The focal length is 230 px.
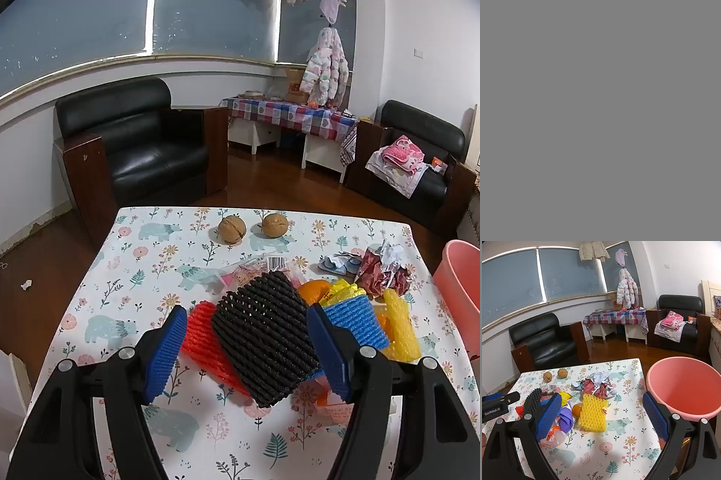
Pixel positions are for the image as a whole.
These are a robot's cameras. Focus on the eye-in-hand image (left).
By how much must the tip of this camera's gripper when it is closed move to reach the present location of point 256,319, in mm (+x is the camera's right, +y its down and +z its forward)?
(8, 21, 43)

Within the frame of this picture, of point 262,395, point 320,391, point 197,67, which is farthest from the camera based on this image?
point 197,67

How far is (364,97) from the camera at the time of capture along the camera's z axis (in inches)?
61.41

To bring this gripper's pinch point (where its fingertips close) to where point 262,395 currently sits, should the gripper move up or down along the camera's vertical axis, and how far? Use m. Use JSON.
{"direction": "down", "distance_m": 0.071}

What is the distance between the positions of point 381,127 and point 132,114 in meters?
1.625

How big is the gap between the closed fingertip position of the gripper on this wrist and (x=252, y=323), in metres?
0.049

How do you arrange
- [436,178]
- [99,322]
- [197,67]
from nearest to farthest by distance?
[99,322], [436,178], [197,67]

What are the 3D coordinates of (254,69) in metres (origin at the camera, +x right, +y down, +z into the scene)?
(0.126, -1.825, 1.929)

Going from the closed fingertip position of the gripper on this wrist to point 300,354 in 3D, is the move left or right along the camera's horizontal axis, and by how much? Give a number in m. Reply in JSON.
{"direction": "right", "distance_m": 0.037}

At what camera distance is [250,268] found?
0.236 meters

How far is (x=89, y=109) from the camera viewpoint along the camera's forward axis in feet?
3.224

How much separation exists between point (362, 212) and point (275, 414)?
1.454 m

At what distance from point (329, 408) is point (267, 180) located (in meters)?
1.623

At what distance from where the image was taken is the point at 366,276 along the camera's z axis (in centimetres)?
23.6

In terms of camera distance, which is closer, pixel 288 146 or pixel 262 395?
pixel 262 395

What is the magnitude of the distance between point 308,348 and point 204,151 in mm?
1183

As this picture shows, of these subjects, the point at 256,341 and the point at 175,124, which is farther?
the point at 175,124

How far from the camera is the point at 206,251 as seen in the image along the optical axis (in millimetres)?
298

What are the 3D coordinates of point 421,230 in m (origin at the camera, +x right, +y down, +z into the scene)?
(1.213, -0.080, 1.171)

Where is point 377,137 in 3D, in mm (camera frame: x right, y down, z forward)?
(906, -701, 1214)

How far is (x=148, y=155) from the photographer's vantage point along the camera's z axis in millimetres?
1050

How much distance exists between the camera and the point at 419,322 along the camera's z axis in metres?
0.206

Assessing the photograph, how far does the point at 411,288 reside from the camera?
0.818 ft

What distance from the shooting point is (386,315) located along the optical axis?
18.8 centimetres

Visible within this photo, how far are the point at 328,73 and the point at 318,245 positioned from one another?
184.9 cm

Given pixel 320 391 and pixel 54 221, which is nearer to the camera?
pixel 320 391

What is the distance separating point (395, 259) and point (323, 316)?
0.728 ft
